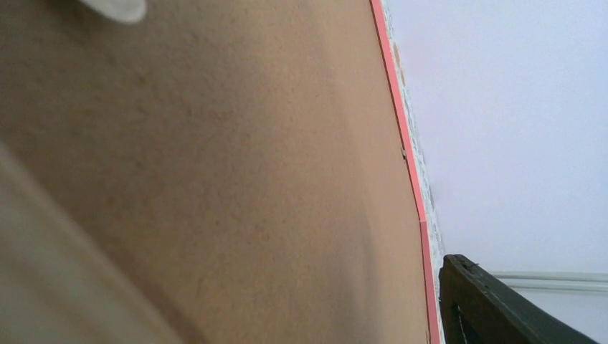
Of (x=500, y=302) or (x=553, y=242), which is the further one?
(x=553, y=242)

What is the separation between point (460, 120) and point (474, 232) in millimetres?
268

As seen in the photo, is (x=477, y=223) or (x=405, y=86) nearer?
(x=405, y=86)

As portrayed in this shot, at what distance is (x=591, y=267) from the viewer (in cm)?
60.5

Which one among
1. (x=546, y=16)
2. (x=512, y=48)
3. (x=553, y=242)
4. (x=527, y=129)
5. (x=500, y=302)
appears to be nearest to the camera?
(x=500, y=302)

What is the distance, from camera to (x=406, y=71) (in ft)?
1.71

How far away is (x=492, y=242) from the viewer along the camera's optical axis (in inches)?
25.78

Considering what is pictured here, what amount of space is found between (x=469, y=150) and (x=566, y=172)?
0.15 m

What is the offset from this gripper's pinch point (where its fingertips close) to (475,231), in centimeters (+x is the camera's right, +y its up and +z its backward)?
(36.2, -8.9, -56.1)

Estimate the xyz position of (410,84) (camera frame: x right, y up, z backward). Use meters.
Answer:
(0.182, 0.156, -0.531)

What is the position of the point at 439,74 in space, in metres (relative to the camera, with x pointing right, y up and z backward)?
(0.221, 0.166, -0.505)

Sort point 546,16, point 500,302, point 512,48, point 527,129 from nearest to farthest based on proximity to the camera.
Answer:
point 500,302 < point 546,16 < point 512,48 < point 527,129

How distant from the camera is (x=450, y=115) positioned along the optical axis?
0.54 meters

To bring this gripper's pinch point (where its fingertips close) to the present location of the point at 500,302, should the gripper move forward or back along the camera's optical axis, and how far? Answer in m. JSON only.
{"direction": "back", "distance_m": 0.029}

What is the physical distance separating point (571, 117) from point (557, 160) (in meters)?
0.08

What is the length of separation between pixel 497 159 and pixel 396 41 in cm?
27.8

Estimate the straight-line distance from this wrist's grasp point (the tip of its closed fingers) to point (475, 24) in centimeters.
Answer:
50.2

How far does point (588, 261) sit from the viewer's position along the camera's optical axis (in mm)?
599

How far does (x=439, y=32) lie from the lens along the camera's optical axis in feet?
1.54

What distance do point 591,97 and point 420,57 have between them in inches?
9.86

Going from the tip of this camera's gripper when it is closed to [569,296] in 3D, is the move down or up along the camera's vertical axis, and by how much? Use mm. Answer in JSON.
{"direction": "down", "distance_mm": 209}

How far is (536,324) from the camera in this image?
59 millimetres

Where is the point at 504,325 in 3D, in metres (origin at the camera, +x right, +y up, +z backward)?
(0.040, -0.030, -0.061)

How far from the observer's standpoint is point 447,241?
2.293ft

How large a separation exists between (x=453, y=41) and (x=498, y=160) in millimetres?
228

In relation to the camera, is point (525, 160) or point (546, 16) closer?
point (546, 16)

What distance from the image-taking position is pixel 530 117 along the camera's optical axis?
492mm
